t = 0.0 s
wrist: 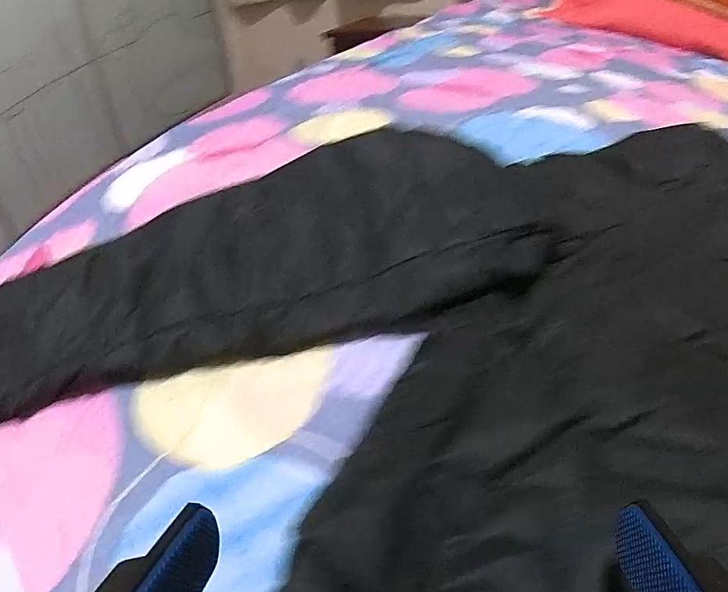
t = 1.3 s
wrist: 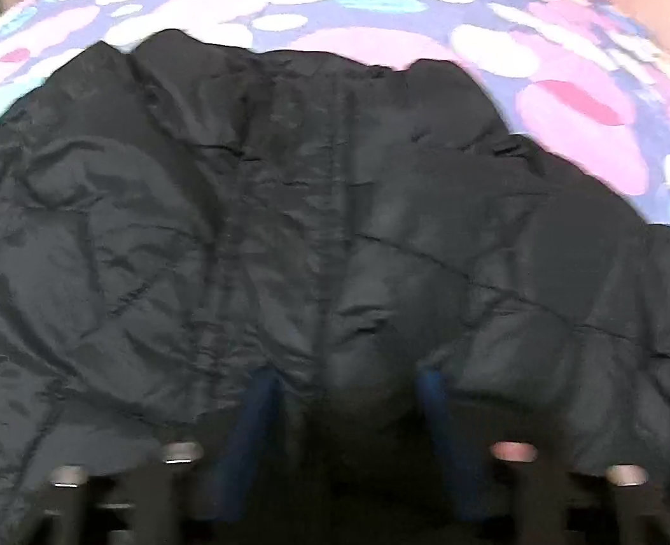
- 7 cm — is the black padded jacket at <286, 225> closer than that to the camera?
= no
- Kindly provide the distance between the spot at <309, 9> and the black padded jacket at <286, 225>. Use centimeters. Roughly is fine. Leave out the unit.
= 29
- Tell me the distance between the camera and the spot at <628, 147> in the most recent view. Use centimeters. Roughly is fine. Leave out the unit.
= 23
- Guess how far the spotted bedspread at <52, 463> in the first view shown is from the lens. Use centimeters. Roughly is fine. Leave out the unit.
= 20
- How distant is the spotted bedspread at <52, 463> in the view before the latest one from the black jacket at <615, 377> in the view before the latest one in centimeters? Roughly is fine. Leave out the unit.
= 26
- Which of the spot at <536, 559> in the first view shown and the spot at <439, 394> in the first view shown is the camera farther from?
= spot at <439, 394> in the first view shown
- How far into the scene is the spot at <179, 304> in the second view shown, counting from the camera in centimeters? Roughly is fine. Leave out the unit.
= 12
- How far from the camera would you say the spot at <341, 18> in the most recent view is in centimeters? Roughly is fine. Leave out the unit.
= 30
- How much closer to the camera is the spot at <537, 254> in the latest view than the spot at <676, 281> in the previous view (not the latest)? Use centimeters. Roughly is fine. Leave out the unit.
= 8
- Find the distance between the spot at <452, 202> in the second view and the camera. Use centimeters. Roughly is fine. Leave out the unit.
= 15
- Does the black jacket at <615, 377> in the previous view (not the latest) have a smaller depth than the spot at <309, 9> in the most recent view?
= yes
